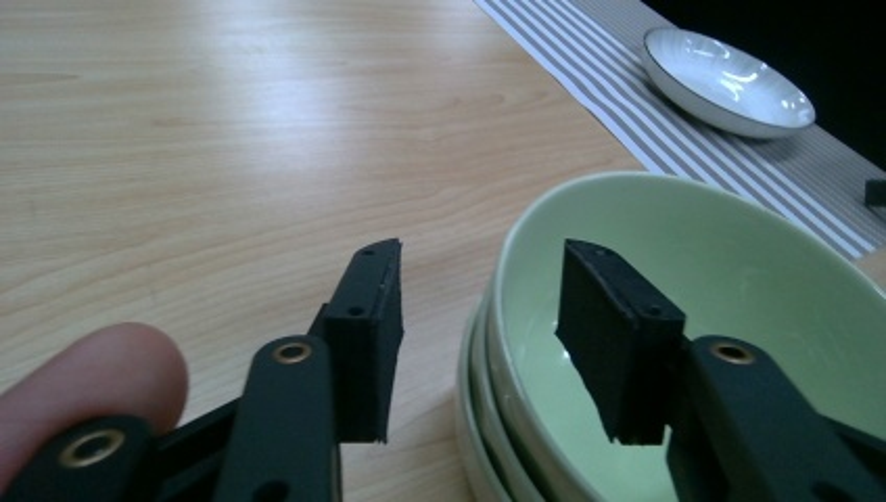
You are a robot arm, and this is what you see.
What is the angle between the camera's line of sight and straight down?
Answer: 42°.
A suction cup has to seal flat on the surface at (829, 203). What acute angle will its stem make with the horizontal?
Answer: 90°.
